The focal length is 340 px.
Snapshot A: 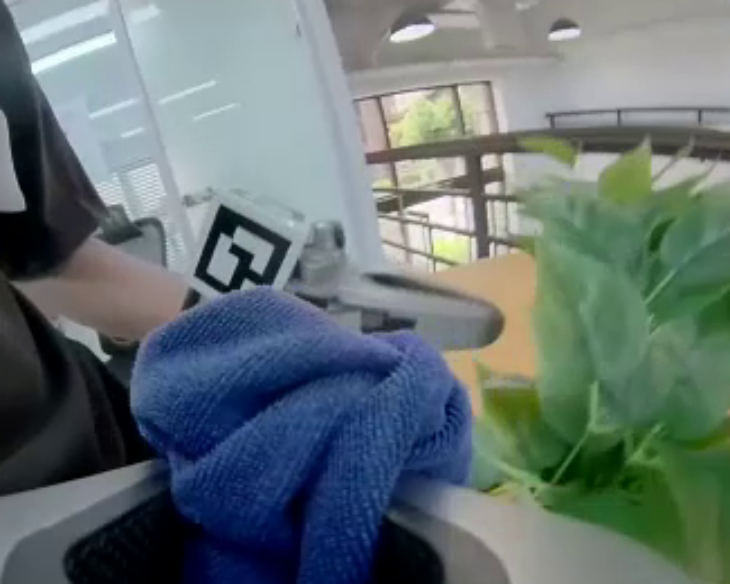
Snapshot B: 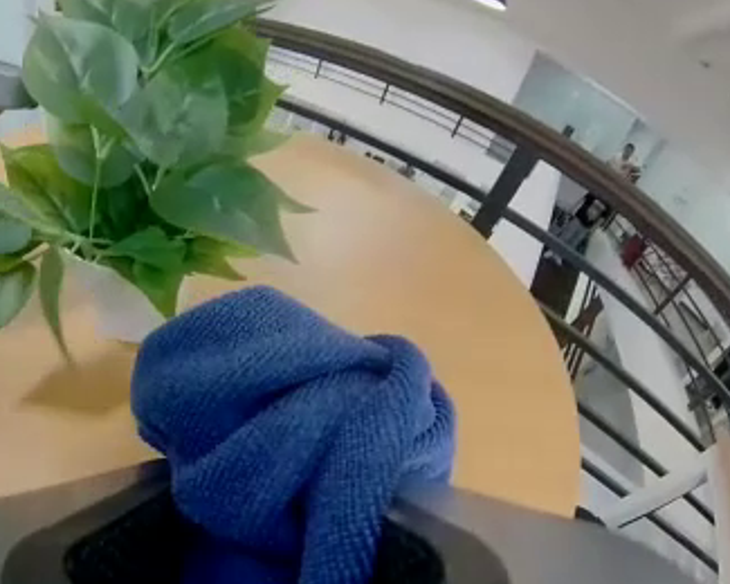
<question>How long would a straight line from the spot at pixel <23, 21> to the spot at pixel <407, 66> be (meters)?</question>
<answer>1.8</answer>
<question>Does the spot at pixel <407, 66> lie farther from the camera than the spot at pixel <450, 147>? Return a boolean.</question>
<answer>False</answer>
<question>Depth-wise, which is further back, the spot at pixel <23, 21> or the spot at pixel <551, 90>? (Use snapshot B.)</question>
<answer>spot at pixel <551, 90></answer>
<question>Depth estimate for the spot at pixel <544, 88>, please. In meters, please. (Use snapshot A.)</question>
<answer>5.9</answer>
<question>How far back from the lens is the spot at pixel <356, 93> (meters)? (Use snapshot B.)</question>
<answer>6.3</answer>
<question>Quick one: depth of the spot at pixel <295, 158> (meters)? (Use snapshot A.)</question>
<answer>1.8</answer>
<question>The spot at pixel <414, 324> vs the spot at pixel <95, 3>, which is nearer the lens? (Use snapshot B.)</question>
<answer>spot at pixel <95, 3></answer>
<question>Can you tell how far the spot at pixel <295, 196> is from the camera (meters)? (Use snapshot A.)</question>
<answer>1.9</answer>
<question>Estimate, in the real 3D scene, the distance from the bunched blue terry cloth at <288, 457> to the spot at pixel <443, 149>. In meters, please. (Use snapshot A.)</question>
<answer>1.6</answer>
